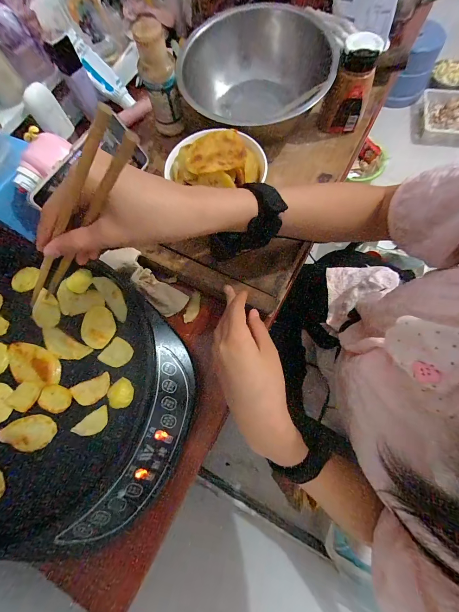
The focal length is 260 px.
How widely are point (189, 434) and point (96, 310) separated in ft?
0.618

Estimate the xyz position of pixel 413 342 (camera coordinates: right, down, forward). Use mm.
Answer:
(134, 27, 193)

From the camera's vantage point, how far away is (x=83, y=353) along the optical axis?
32.0cm

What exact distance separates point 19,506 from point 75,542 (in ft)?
0.232

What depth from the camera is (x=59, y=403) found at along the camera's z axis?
301 mm

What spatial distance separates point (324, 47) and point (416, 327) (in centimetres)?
42.5

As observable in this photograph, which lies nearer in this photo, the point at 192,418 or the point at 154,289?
the point at 192,418

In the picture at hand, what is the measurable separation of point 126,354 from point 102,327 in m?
0.046

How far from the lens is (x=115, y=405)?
298 millimetres

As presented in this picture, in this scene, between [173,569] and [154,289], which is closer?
[154,289]

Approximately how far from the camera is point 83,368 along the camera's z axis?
1.032ft

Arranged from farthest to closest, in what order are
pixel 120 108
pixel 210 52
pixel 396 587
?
pixel 120 108
pixel 210 52
pixel 396 587

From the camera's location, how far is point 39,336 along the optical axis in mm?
328

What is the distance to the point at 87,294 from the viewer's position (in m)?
0.347

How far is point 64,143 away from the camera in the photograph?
14.03 inches

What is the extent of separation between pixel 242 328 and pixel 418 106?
1.920 metres

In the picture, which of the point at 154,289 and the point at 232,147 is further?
the point at 154,289

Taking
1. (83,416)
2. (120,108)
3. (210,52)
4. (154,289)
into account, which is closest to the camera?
(83,416)

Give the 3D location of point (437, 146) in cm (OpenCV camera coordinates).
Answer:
(110.2, -84.4, 139.9)

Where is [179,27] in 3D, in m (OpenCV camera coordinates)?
(-0.101, -0.565, 0.537)

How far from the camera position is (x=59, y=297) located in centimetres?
34.6

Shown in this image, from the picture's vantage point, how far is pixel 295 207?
31.5cm

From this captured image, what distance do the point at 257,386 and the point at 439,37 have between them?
200.9 centimetres
